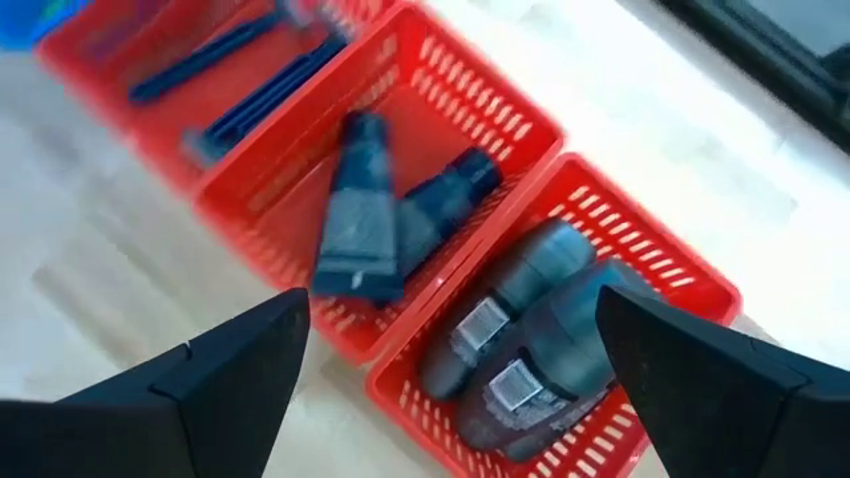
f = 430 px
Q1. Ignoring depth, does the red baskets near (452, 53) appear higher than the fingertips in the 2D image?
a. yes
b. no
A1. a.

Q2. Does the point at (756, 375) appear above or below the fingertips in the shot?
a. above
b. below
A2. b.

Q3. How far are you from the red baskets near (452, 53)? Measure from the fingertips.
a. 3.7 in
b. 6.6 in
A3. b.

